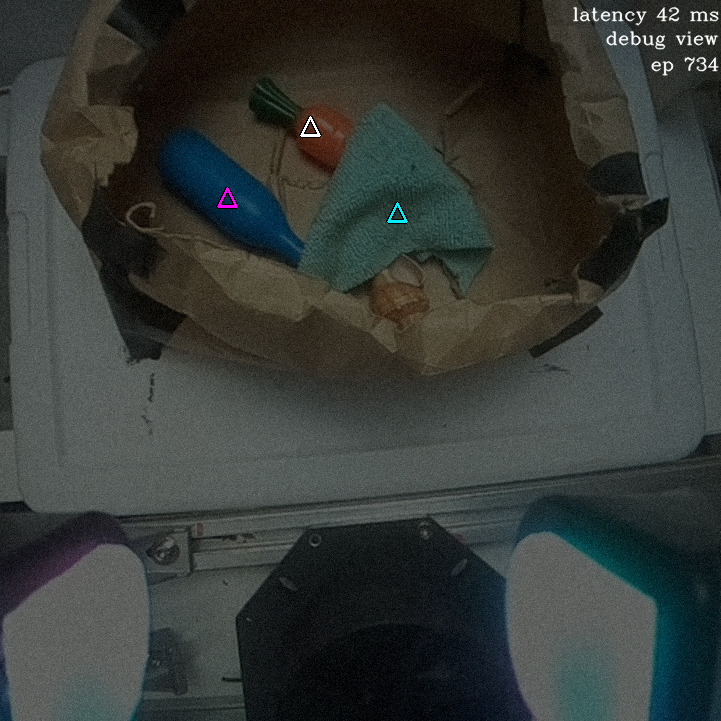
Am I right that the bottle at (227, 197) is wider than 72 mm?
No
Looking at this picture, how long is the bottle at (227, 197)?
Approx. 104 mm
